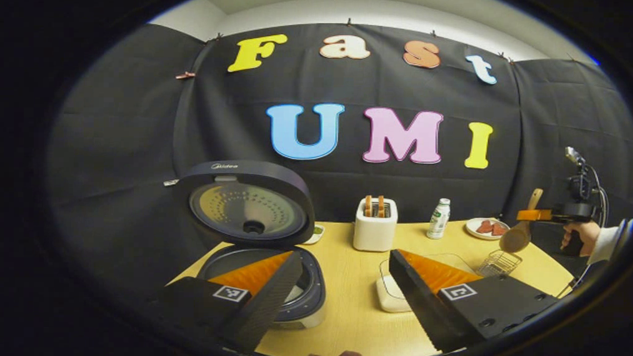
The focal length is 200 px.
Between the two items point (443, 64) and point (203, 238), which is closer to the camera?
point (443, 64)

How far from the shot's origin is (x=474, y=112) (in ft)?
2.138

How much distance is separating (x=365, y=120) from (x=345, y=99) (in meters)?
0.131

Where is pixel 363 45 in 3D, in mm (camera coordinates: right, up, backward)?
(186, 670, -683)

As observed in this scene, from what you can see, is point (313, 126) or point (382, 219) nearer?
point (382, 219)

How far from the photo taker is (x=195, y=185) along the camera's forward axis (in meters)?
0.252

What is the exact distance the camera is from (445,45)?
60.6 cm

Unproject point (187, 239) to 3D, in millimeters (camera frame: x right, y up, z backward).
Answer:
(-795, -411, -963)

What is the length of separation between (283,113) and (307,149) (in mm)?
213

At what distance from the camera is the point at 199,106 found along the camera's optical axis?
2.795 ft

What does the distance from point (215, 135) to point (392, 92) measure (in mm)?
852

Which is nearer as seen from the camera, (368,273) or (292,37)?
(368,273)

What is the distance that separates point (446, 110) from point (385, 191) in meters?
0.510

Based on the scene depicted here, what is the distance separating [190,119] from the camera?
2.869 feet

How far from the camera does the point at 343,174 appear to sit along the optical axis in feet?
2.821

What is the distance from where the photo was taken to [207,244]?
1067mm

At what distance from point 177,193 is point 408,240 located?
2.382 ft

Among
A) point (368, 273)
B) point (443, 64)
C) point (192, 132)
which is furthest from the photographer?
point (192, 132)

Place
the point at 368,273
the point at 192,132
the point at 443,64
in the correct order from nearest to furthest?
1. the point at 368,273
2. the point at 443,64
3. the point at 192,132

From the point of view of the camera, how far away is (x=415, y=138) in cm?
75.7

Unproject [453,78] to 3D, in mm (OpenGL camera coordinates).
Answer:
(612, 531, -643)

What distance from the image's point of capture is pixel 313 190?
0.905 meters

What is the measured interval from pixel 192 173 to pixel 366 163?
2.317ft
